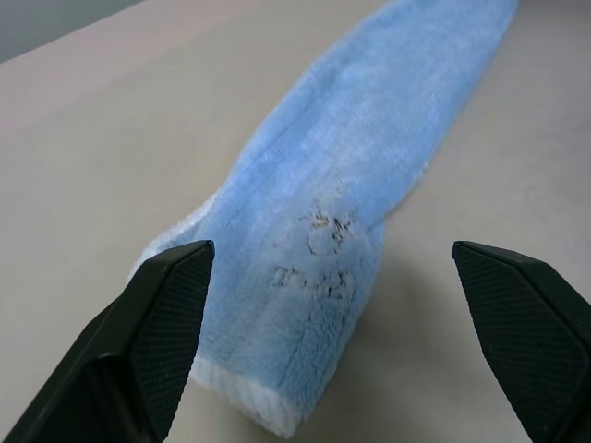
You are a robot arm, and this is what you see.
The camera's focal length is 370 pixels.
Need depth of the dark embroidered logo at pixel column 319, row 250 from the camera. Report lengths in cm. Digits only.

15.6

How much distance separates the camera from the spot at pixel column 225, row 242 in cm? Digits only.

17.0

What depth does the camera see the spot at pixel column 332, row 325 at in cm? Digits only.

14.0

Which of these is closer to the viewer: the spot at pixel column 524, row 293 or the spot at pixel column 467, row 291?

spot at pixel column 524, row 293

